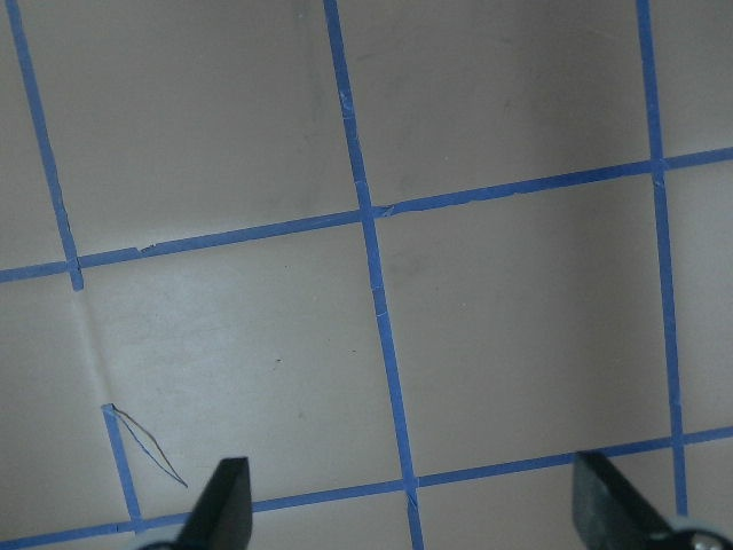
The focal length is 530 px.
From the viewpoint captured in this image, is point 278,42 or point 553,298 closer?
point 278,42

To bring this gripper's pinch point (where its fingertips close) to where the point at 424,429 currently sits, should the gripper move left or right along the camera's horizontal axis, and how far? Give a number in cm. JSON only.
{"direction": "right", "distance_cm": 3.6}

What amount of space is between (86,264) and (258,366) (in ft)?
0.537

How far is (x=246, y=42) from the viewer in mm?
413

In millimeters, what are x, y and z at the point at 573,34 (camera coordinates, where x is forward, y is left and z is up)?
(414, -159, 187)

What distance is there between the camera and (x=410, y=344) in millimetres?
451

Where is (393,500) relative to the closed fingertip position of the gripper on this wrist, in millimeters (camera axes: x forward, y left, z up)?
(313, -10, -142)

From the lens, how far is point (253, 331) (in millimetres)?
448

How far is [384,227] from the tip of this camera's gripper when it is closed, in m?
0.292

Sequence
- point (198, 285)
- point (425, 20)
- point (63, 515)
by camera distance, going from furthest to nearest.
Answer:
point (63, 515)
point (198, 285)
point (425, 20)

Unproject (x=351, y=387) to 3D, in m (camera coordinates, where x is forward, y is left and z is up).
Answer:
(0.457, 0.015, -0.097)

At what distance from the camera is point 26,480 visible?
46.7 centimetres

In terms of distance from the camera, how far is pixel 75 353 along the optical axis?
17.70 inches

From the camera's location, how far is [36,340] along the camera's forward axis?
448 mm

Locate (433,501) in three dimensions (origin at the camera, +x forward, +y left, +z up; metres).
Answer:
(0.474, -0.057, -0.201)

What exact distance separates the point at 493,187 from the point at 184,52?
0.868ft

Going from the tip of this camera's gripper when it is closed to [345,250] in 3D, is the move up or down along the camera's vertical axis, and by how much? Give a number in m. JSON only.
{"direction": "up", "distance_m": 0.078}

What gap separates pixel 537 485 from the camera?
47.2cm

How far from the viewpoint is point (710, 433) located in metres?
0.466

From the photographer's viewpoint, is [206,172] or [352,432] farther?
[352,432]

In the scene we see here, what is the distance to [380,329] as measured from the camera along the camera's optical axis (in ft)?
1.473

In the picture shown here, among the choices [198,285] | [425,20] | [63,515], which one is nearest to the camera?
[425,20]

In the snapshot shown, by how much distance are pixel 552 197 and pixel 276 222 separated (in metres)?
0.225

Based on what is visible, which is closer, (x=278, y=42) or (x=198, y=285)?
(x=278, y=42)

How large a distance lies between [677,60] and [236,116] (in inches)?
13.79

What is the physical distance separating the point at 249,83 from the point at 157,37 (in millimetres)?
78

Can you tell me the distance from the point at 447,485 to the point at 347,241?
23.3 centimetres
